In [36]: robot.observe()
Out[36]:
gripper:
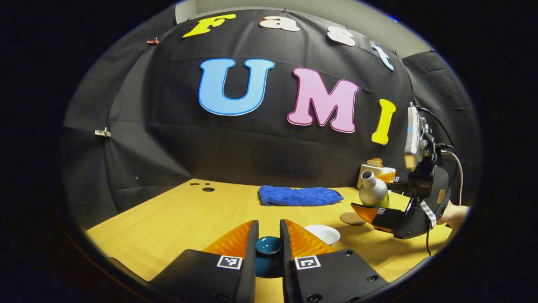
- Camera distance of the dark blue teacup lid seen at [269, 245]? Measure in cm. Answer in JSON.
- {"estimate_cm": 9.0}
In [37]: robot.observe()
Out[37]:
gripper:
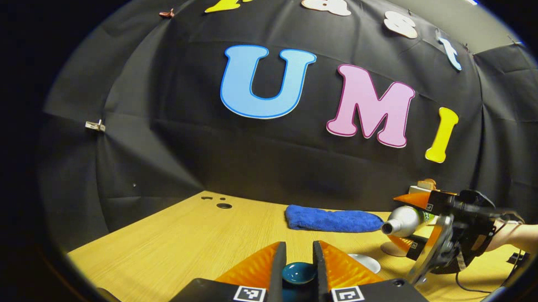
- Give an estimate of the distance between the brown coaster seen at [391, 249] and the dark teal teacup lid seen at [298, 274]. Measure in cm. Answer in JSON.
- {"estimate_cm": 40.7}
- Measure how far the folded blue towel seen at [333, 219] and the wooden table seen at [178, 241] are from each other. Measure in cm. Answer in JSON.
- {"estimate_cm": 45.3}
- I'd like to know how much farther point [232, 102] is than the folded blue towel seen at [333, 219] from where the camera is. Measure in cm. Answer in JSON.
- {"estimate_cm": 9.1}
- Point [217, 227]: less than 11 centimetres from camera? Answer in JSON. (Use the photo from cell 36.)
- {"estimate": false}
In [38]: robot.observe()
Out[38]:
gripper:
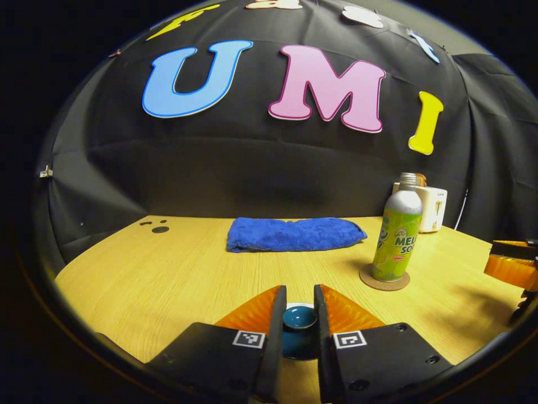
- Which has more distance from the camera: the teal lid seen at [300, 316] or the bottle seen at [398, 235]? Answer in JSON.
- {"estimate": "bottle"}
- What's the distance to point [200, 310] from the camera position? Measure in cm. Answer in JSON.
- {"estimate_cm": 17.8}
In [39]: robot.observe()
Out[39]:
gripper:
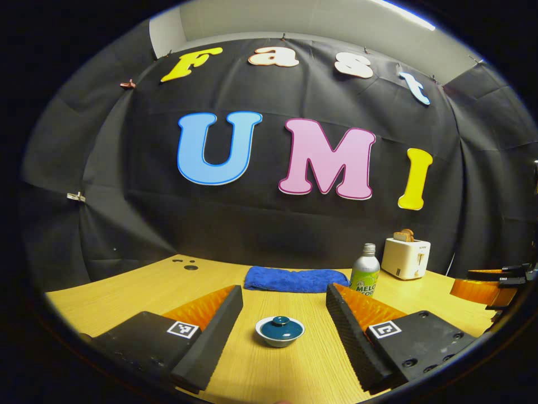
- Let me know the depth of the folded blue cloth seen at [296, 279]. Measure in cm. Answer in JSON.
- {"estimate_cm": 51.5}
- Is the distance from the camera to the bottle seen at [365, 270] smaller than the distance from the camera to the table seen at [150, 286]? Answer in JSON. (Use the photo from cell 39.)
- {"estimate": true}
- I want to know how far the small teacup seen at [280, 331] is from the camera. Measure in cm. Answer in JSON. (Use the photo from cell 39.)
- {"estimate_cm": 20.8}
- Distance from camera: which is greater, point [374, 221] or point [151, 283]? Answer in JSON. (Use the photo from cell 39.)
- {"estimate": "point [374, 221]"}
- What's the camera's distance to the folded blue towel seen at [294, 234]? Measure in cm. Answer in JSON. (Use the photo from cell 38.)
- {"estimate_cm": 39.9}
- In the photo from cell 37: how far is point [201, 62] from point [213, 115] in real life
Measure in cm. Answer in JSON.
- {"estimate_cm": 26.0}
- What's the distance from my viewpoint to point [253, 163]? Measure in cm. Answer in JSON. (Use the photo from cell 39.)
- {"estimate_cm": 62.8}
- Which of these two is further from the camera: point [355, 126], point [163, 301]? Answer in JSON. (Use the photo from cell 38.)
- {"estimate": "point [355, 126]"}
